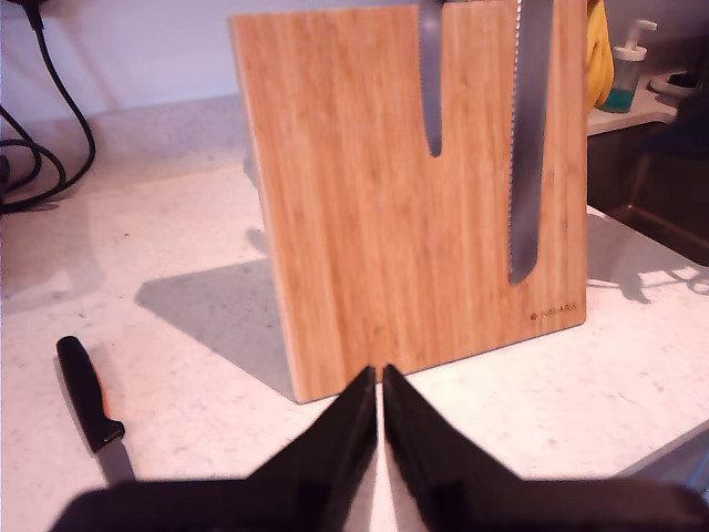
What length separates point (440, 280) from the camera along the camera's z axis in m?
0.39

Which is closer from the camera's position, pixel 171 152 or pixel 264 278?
pixel 264 278

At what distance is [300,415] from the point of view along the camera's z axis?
0.39 metres

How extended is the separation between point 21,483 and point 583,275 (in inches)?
18.11

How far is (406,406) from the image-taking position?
105 mm

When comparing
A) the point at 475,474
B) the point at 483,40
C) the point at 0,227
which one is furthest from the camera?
the point at 0,227

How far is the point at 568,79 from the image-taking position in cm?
38.4

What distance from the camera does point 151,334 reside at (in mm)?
463

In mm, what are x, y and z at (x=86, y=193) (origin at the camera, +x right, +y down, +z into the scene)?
(-382, -113, 689)

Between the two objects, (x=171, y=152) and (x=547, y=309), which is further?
(x=171, y=152)

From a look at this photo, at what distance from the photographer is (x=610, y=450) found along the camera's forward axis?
36.0 cm

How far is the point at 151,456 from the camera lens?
361 mm

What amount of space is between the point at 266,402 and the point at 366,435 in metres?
0.31

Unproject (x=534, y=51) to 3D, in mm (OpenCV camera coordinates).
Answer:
(116, -156, 349)

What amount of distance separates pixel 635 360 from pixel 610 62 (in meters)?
0.58

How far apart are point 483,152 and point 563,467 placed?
232mm

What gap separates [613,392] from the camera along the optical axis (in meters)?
0.40

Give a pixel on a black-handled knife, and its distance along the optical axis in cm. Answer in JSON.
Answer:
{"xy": [83, 392], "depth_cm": 37.6}
